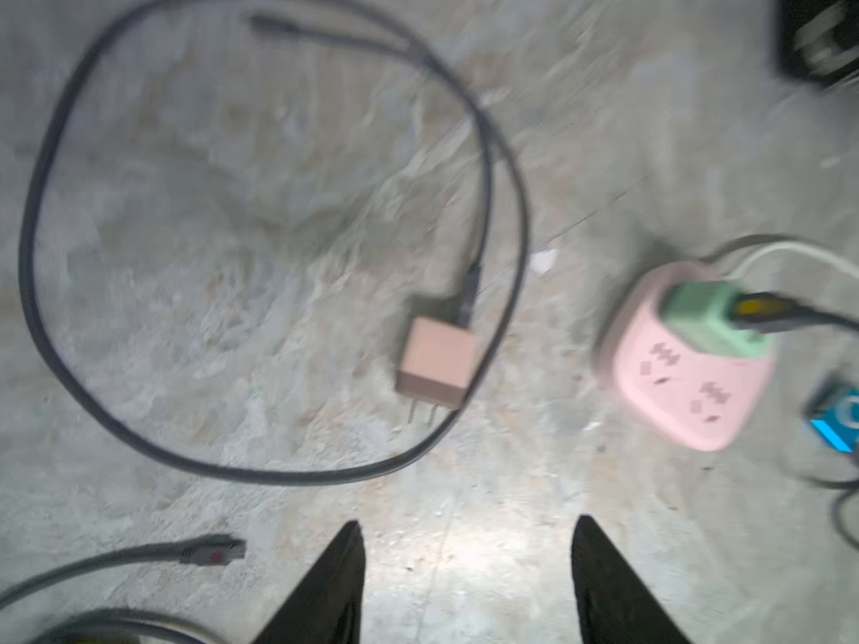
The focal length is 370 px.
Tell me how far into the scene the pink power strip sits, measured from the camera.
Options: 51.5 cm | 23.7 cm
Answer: 23.7 cm
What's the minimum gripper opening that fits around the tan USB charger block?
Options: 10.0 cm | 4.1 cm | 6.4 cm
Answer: 4.1 cm
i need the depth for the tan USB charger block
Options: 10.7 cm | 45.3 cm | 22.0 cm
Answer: 22.0 cm
